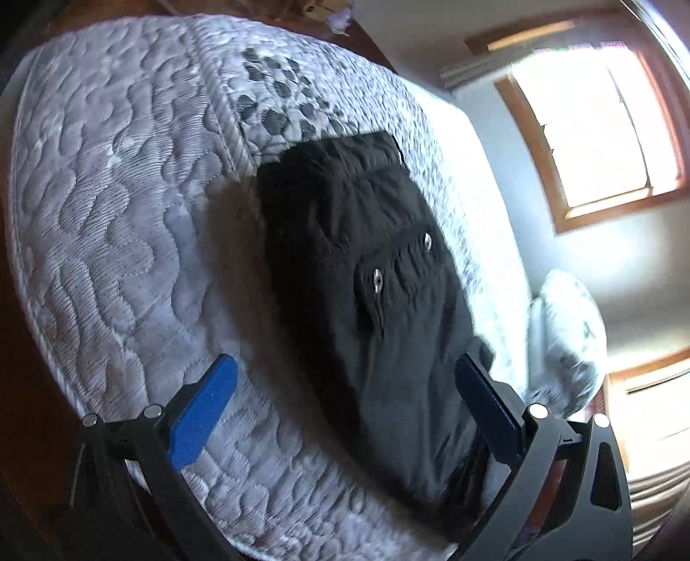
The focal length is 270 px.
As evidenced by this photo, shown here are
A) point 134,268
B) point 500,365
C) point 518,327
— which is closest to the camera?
point 134,268

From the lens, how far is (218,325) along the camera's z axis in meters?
0.143

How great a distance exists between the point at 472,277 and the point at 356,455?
1.703 feet

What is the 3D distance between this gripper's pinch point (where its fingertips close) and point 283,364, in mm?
60

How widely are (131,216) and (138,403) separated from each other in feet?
0.326

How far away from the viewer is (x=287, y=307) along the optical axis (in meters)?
0.161

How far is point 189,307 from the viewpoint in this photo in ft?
0.430

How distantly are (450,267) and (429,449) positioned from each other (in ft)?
0.622

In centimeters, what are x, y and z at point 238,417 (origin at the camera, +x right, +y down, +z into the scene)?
(-6.4, 7.7, 13.9)

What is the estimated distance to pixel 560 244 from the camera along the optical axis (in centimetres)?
168.0

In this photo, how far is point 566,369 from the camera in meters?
0.958

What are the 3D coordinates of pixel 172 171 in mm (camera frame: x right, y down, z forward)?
(-108, -73, 131)

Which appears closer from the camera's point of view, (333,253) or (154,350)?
(154,350)

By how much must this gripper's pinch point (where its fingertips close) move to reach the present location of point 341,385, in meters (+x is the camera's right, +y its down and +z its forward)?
(-0.002, 0.024, 0.024)

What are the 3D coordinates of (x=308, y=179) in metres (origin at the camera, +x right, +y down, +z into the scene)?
(-0.022, -0.065, 0.152)

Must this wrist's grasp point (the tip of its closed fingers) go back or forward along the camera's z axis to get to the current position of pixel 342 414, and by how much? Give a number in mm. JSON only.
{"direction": "forward", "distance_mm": 31}

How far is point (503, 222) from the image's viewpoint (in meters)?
1.203

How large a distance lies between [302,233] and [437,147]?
678 mm

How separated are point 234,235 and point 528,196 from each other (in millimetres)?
2250

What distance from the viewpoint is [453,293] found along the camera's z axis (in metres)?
0.273

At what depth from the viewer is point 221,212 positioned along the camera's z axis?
15.6cm

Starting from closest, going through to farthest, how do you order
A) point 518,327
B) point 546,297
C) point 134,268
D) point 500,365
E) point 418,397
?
point 134,268, point 418,397, point 500,365, point 518,327, point 546,297

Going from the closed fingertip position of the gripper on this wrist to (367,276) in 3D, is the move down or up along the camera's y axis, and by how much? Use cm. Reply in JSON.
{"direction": "up", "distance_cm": 4.2}

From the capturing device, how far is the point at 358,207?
6.92 inches

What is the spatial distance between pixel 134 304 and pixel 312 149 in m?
0.143

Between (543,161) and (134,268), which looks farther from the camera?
(543,161)

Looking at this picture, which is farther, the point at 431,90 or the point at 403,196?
the point at 431,90
